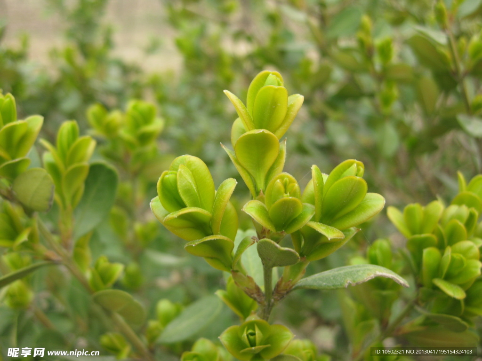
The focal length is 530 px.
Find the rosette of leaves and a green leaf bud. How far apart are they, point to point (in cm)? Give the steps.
Rosette of leaves: at (262, 129), depth ≈ 8.4 cm
Green leaf bud: at (237, 299), depth ≈ 10.3 cm
Offset in the image plane ≈ 3.1 cm
Depth offset = 10.3 - 8.4 = 1.9 cm
Total distance = √(offset in the image plane² + depth offset²) = √(3.1² + 1.9²) = 3.6 cm
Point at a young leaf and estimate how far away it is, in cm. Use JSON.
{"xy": [348, 277], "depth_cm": 9.0}
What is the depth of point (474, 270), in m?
0.10
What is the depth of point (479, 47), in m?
0.14
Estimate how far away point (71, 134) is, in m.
0.12
